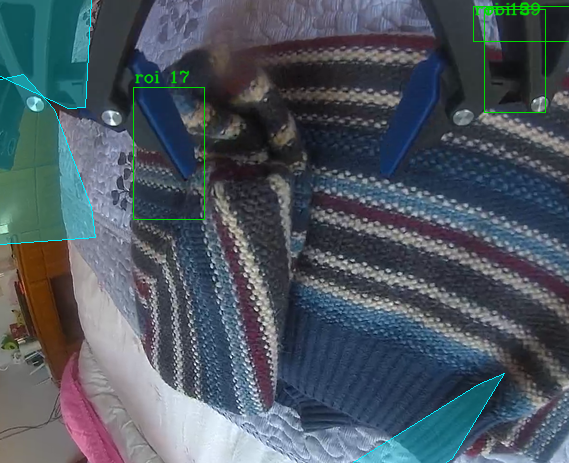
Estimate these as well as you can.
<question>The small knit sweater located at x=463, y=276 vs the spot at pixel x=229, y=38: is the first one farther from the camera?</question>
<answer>No.</answer>
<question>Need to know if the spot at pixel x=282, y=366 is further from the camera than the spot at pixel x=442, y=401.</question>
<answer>Yes.</answer>
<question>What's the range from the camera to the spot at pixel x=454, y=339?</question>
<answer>Around 5.5 inches.</answer>
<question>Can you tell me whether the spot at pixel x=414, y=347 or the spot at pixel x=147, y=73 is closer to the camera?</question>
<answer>The spot at pixel x=147, y=73.</answer>
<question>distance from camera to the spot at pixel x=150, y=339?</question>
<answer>Around 8.1 inches.</answer>
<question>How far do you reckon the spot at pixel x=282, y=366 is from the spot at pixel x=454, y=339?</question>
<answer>Around 5.2 inches.</answer>
